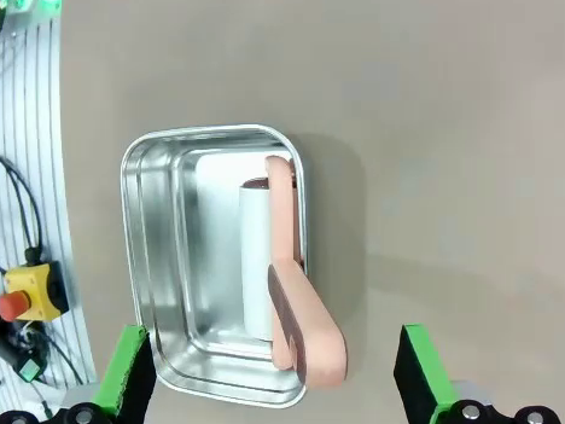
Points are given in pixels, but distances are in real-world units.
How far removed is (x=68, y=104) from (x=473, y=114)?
1.095 feet

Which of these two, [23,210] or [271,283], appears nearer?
[271,283]

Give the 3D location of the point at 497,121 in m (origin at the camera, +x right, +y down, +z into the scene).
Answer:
(0.137, -0.058, 0.252)

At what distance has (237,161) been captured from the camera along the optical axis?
312 mm

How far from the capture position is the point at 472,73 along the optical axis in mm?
252

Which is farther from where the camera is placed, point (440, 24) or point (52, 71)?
point (52, 71)

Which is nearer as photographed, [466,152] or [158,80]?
[466,152]

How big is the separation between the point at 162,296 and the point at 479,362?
0.239m

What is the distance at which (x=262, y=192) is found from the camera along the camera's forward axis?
26.1 centimetres

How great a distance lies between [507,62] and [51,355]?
0.737 meters

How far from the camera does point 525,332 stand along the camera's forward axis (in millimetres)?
263

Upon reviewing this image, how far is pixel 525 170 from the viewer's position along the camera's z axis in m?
0.250

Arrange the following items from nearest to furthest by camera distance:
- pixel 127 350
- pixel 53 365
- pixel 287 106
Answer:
pixel 127 350 → pixel 287 106 → pixel 53 365

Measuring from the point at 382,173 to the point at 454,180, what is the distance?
1.89 inches

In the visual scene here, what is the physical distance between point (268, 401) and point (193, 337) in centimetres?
9.8

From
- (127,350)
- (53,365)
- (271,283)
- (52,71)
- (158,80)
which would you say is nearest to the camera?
(127,350)

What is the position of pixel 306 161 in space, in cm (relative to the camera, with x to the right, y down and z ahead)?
(1.6, -3.5, 29.7)

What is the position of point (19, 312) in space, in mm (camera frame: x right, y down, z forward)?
(-366, 137, 522)

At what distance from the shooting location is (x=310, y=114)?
291mm

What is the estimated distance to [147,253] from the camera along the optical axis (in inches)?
12.01

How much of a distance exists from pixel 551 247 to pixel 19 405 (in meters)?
0.907

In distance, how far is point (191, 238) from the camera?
1.097 feet

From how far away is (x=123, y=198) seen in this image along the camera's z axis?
28.2 cm
